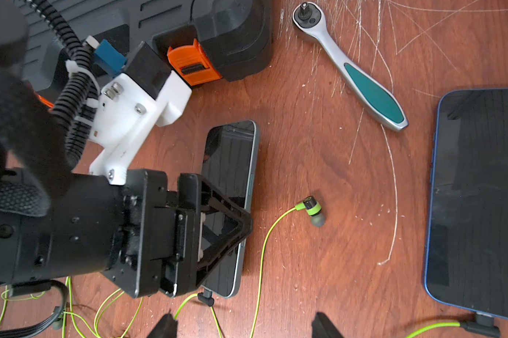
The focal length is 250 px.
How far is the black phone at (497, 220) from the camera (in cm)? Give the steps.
Real size ≈ 14.4 cm
Edges: (492, 315), (505, 88)
Size in pixels = √((505 - 492)² + (315 - 88)²) = 227 px
Depth = focal length · real size / size in pixels = 250 · 14.4 / 227 = 15.9 cm
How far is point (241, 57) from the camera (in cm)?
22.1
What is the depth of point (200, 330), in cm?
24.0
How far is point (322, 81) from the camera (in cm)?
23.1
